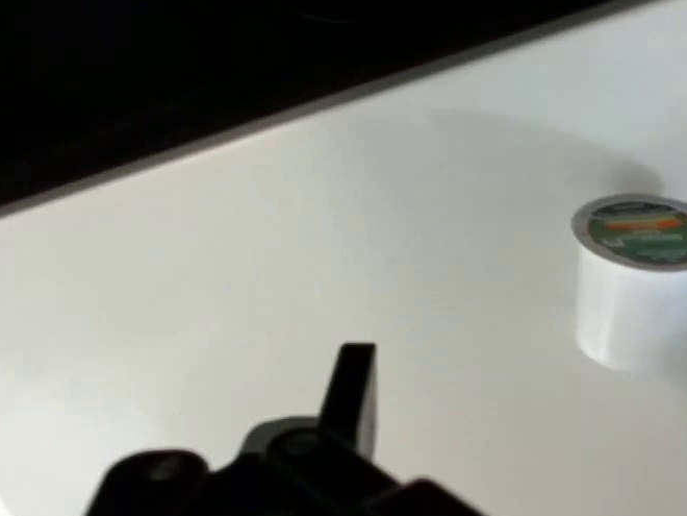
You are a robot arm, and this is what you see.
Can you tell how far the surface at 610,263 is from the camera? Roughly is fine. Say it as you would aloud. Twenty-two centimetres
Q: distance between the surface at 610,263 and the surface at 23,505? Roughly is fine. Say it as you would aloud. Twenty-eight centimetres
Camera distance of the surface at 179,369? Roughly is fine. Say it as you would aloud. Thirty-two centimetres
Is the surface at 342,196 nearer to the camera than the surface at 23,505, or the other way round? The surface at 342,196
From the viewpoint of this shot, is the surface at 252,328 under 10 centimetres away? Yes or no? No
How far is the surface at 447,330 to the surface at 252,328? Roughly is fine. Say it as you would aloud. Eight centimetres
